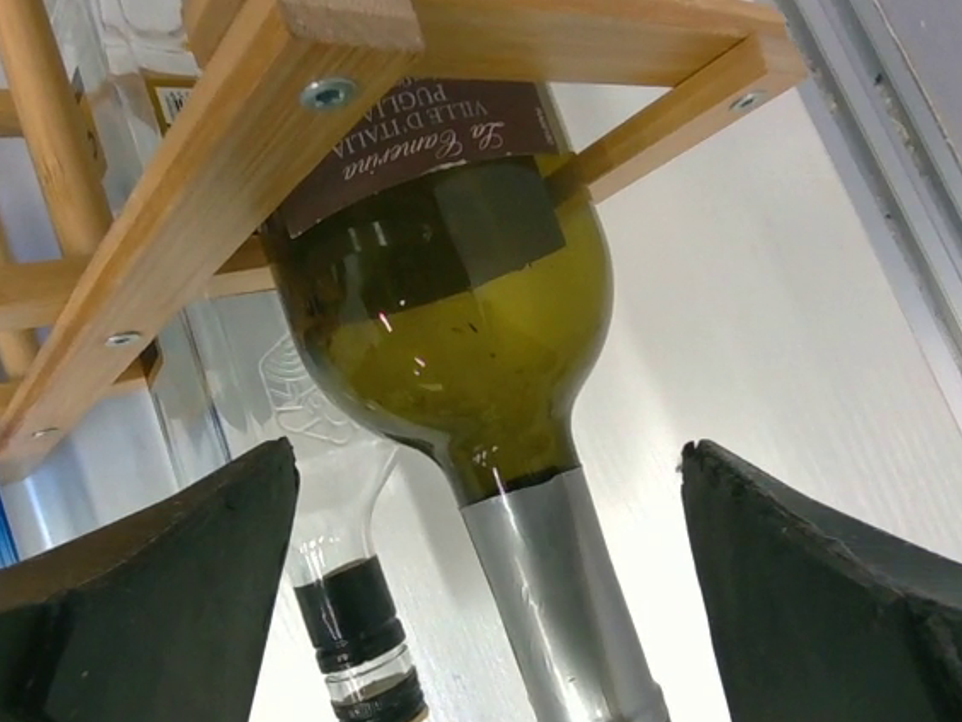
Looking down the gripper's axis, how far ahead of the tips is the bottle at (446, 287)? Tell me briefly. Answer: 2.0 cm more.
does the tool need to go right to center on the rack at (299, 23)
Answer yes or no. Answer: no
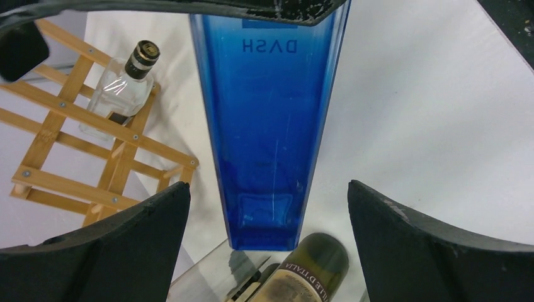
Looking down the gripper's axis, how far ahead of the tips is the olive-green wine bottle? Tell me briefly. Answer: 0.6 cm more.
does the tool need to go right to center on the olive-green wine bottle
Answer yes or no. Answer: yes
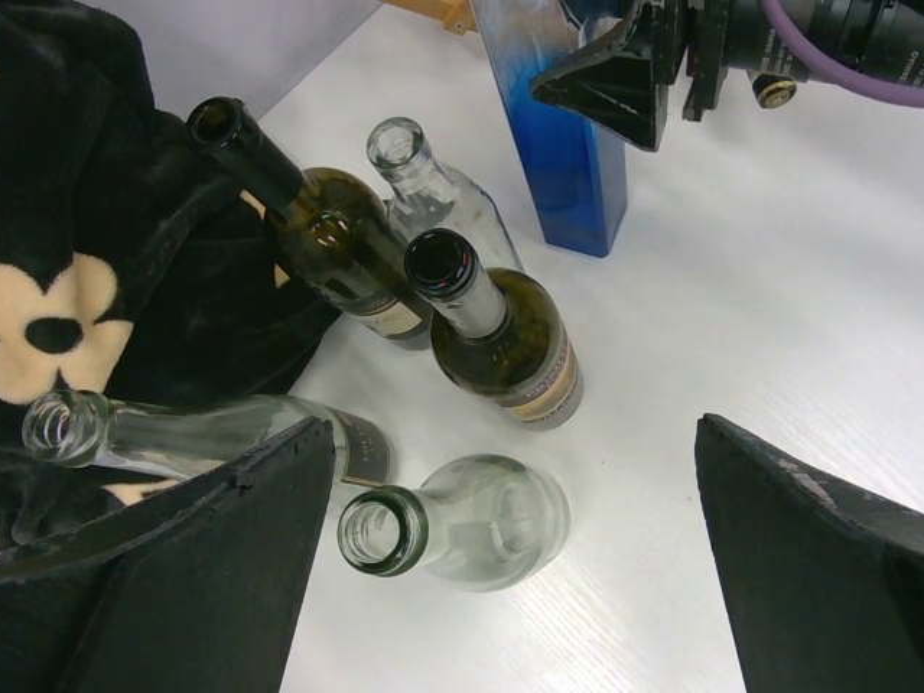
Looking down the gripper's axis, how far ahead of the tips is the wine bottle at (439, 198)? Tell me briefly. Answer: 20.1 cm more.
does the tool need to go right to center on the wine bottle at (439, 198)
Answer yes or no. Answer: no
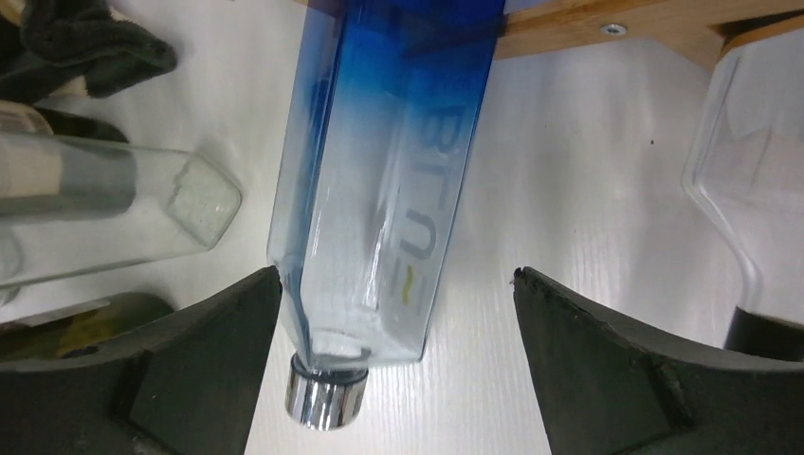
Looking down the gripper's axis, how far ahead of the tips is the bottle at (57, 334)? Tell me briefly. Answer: 1.4 cm more.
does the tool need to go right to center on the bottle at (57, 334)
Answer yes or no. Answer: no
